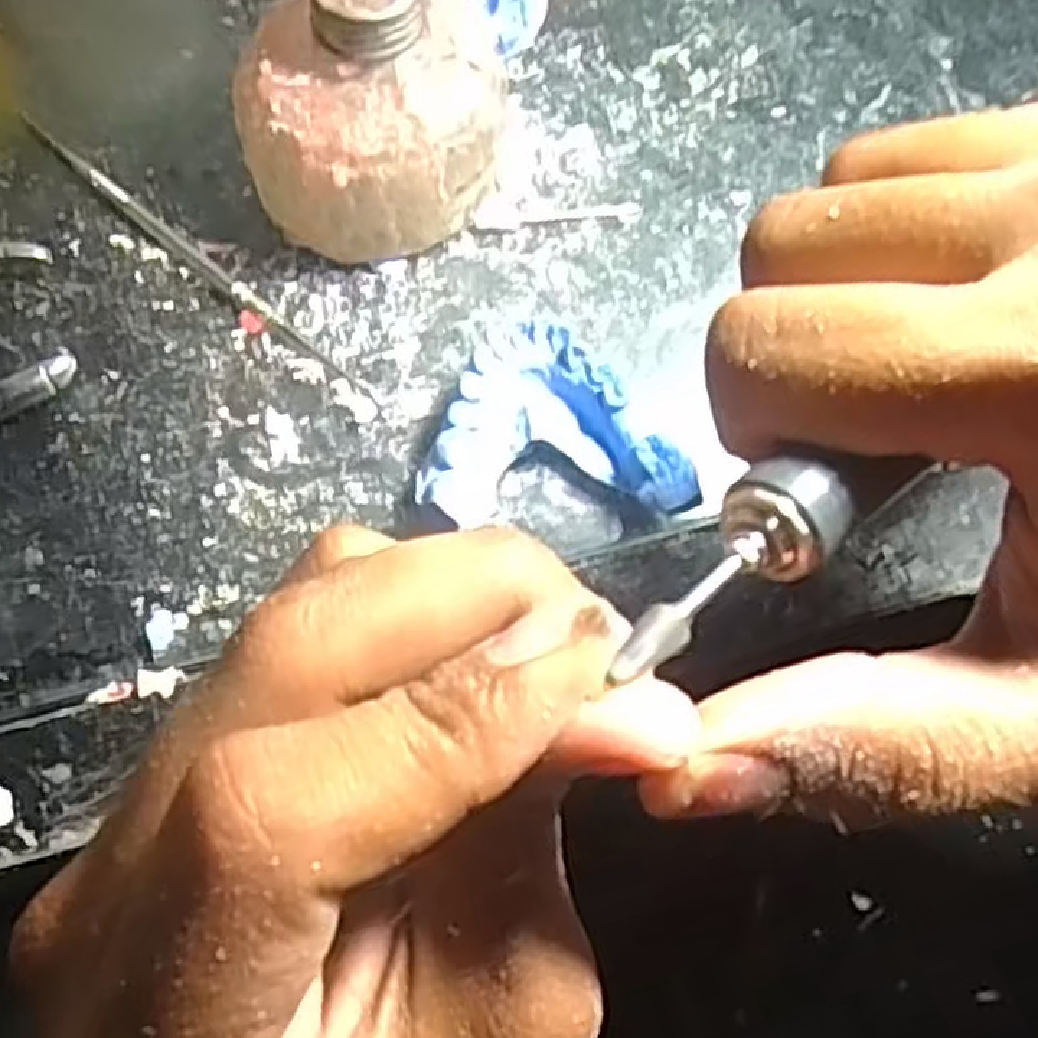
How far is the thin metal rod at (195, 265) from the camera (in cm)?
31.0
